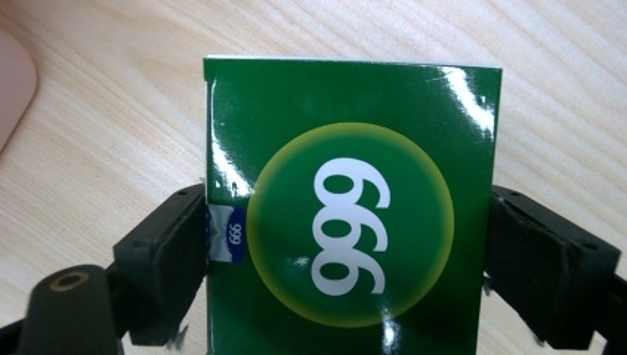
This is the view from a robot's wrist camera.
1. Distance of the surface at (x=52, y=247) from the lens (cm)?
About 16.4 cm.
2. Is the surface at (x=25, y=154) at a shallower depth than the surface at (x=179, y=247)? (yes/no)
No.
3. Need to know how much deeper the surface at (x=178, y=45) is than the surface at (x=231, y=326). [cm]
About 7.3 cm.
4. What distance is the surface at (x=339, y=206) from the camera at (cm)?
About 7.5 cm.
5. how about the surface at (x=315, y=238), is it farther than 20 cm from the camera
(yes/no)
No.
6. How far do you reckon the surface at (x=25, y=154) is from the surface at (x=179, y=247) (cm)?
About 15.0 cm.
